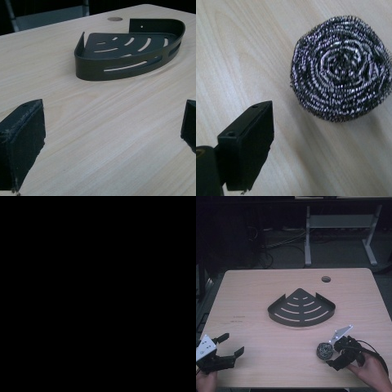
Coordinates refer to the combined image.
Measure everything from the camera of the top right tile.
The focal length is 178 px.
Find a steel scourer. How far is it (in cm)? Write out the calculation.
Location: (342, 68)
Edge pixels: (295, 94), (384, 46)
Span in the image = √((384 - 295)² + (94 - 46)²) = 101 px
Real span ≈ 5.4 cm
Depth = focal length × real span / span in the image = 178 × 5.4 / 101 = 9.5 cm
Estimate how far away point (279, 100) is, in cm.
13.1
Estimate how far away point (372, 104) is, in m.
0.094
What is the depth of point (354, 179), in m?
0.120
